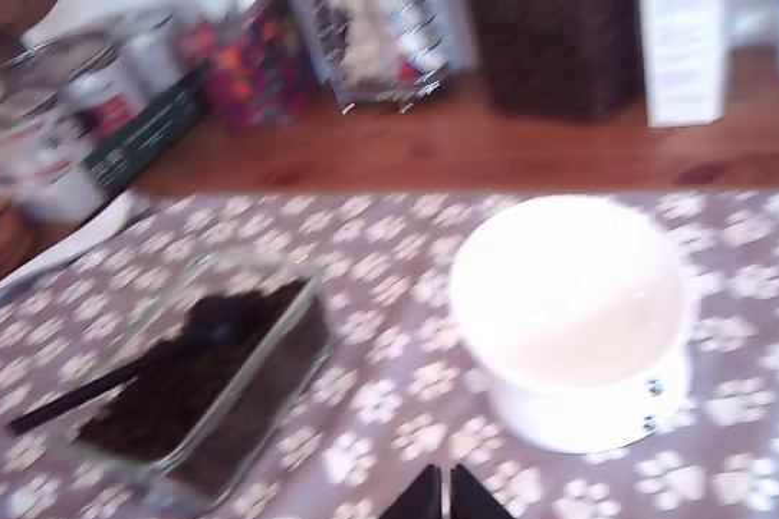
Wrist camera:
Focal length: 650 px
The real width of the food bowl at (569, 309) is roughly 4.9 inches.
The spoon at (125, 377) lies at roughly 16.7 inches from the camera.
